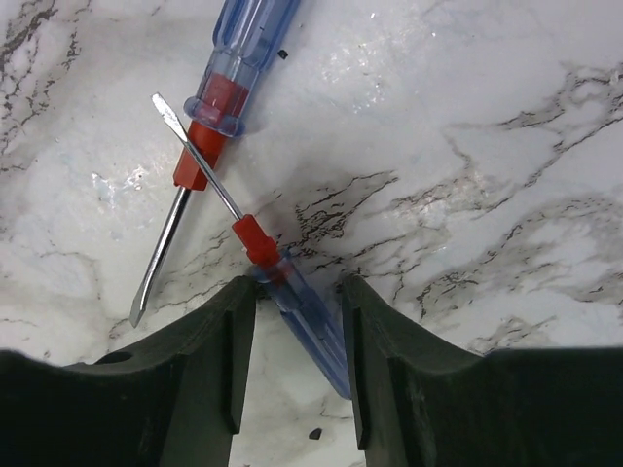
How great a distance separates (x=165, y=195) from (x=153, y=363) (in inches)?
3.53

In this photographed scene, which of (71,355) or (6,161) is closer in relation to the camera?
(6,161)

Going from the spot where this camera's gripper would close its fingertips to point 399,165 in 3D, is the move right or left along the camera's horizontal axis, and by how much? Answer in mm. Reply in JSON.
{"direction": "right", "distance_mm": 37}

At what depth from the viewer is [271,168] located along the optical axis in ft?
0.460

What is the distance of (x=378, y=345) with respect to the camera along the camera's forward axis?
81 mm

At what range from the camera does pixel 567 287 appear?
15.0 cm

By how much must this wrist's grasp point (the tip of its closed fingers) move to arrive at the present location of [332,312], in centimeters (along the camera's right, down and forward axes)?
(1.4, 1.2, 0.7)

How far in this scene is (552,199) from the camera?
0.460ft

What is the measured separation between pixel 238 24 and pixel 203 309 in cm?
8.4

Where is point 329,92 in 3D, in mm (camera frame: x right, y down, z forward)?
(5, -49, 132)

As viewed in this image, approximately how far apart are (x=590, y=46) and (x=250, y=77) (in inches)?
4.42

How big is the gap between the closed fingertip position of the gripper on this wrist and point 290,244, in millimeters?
16

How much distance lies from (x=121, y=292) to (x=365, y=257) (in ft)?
0.332

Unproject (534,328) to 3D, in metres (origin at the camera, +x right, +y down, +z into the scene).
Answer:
(0.091, 0.038, 0.156)

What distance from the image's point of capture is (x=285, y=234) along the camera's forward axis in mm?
147

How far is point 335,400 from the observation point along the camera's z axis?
6.66 inches

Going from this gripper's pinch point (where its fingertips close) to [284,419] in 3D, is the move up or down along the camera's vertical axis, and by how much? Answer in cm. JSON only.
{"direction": "down", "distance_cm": 6.4}

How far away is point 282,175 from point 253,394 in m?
0.099

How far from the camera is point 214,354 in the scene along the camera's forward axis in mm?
87

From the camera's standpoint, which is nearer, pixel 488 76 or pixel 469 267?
pixel 488 76

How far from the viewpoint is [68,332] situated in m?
0.164

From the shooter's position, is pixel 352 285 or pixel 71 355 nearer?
pixel 352 285

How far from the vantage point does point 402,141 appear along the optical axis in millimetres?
136

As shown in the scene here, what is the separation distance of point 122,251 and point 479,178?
0.460 feet

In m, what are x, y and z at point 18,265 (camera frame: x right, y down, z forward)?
(-0.121, 0.012, 0.155)
